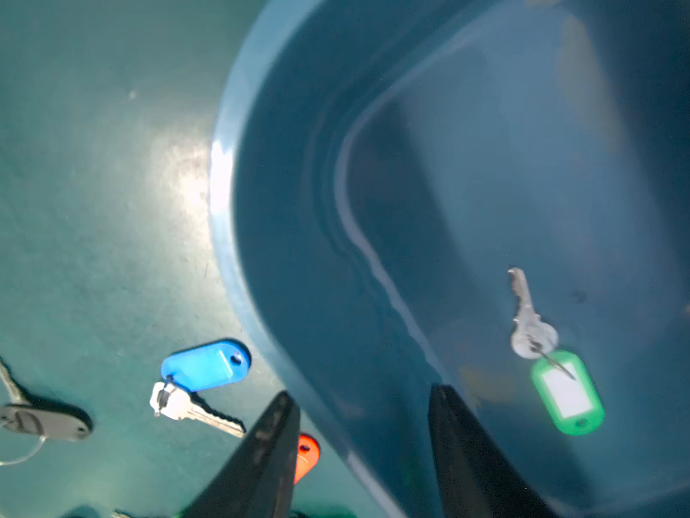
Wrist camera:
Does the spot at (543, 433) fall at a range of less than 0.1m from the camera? no
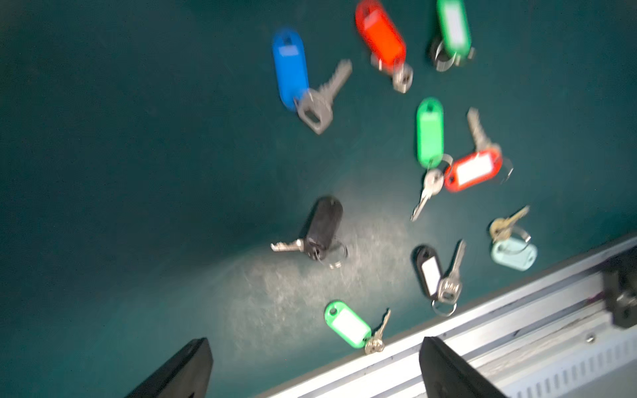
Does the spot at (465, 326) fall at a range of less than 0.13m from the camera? no
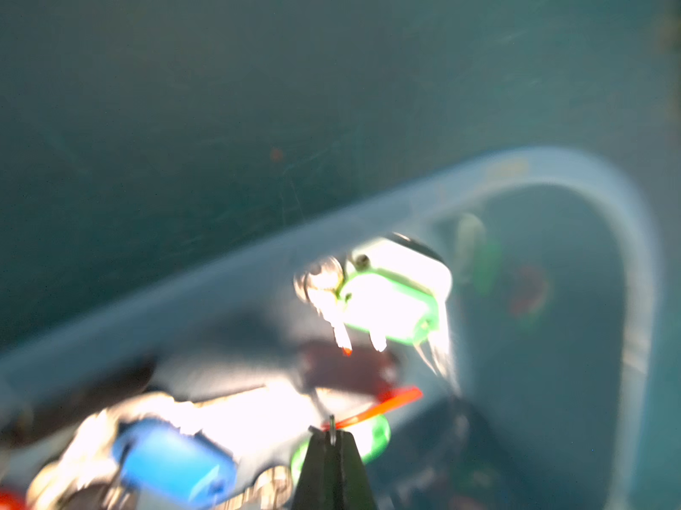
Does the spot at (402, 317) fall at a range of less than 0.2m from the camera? yes
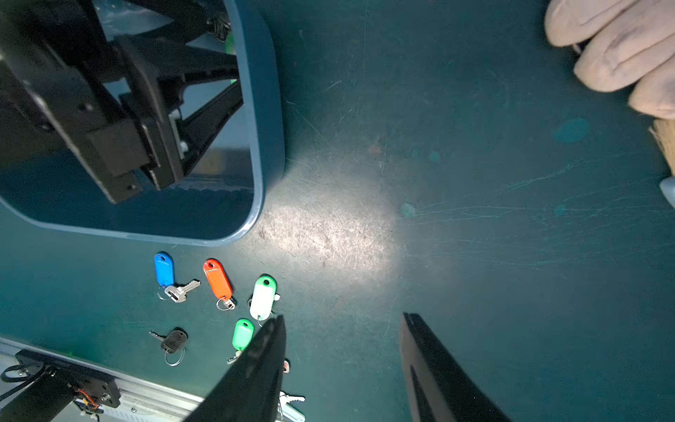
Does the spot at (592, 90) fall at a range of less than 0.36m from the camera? yes
